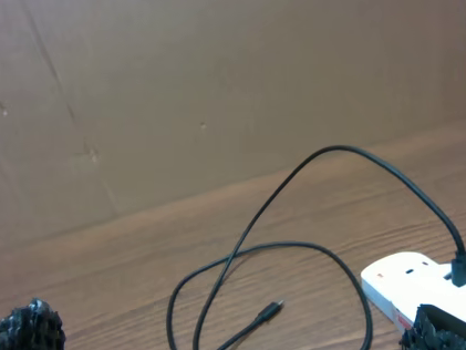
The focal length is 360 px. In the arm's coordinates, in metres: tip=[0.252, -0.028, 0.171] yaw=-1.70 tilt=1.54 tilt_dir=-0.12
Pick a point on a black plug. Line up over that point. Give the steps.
Black plug: at (462, 268)
Spot straight below the gripper: below the picture
Gap right in the picture ≈ 0.131 m
Gap up in the picture ≈ 0.137 m
Picture right, in the arm's axes = (cos(yaw), sin(yaw)) = (cos(-1.70), sin(-1.70)) = (-0.129, -0.992)
Picture up, in the arm's axes = (-sin(yaw), cos(yaw)) = (0.992, -0.129)
Move = gap right × picture right + gap up × picture up = 0.131 × (-0.129, -0.992) + 0.137 × (0.992, -0.129) = (0.119, -0.148) m
New position = tip + move = (0.252, -0.028) + (0.119, -0.148) = (0.371, -0.176) m
Distance to move = √(0.119² + (-0.148)²) = 0.190 m
Lined up before the move (within 0.02 m)? 0.190 ≥ 0.02, so no
